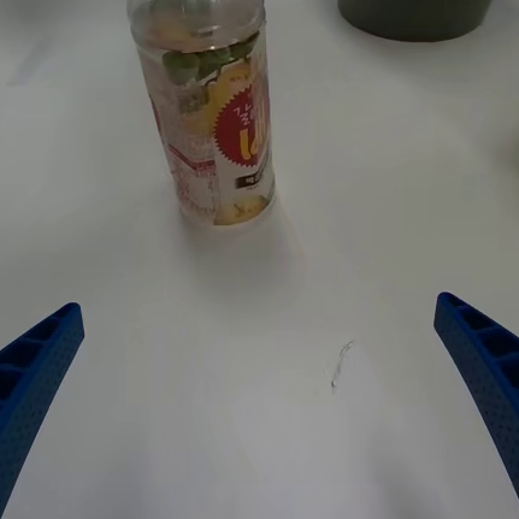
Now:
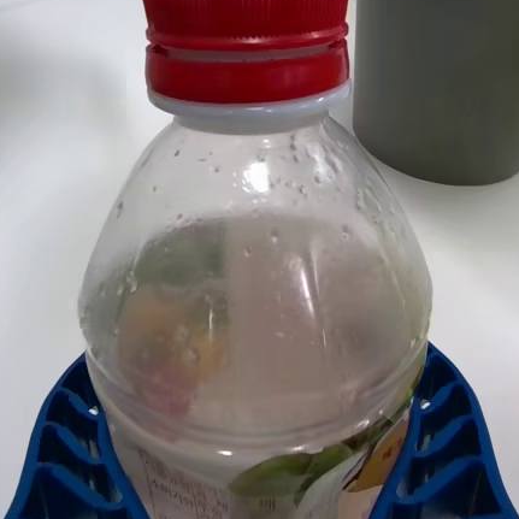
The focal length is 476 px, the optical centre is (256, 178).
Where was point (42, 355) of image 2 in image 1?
[107, 148]
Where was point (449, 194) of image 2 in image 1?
[411, 47]
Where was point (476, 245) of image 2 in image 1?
[426, 78]
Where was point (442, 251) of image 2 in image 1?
[399, 83]
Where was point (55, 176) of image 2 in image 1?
[102, 47]
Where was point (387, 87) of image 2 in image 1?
out of view
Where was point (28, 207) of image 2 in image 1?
[84, 67]
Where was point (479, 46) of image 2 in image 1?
out of view
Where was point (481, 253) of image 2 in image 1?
[429, 83]
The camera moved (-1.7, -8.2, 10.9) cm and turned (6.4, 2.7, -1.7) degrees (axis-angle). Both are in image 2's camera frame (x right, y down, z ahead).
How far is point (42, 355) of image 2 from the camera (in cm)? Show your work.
In image 1: (107, 148)
Lens distortion: small
Corrected for the turn = (107, 148) rotated by (-6.4, -2.7, 1.7) degrees = (82, 196)
Disparity in y = 196 - 355 = -159 px
Pixels from centre = 196 - 178 = 18 px
Depth = (focal length * move down - pixels from centre * move ahead) / disparity = (476 * (-8.2) - 18 * 10.9) / (-159) = (-3903.2 - 196.2) / (-159) = -4099.4 / (-159) = 25.8 cm
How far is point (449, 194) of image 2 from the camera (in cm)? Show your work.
In image 1: (411, 47)
Lens distortion: small
Corrected for the turn = (411, 47) rotated by (-6.4, -2.7, 1.7) degrees = (386, 108)
Disparity in y = 108 - 194 = -86 px
Pixels from centre = 108 - 178 = -70 px
Depth = (focal length * move down - pixels from centre * move ahead) / disparity = (476 * (-8.2) - (-70) * 10.9) / (-86) = (-3903.2 - (-763)) / (-86) = -3140.2 / (-86) = 36.5 cm
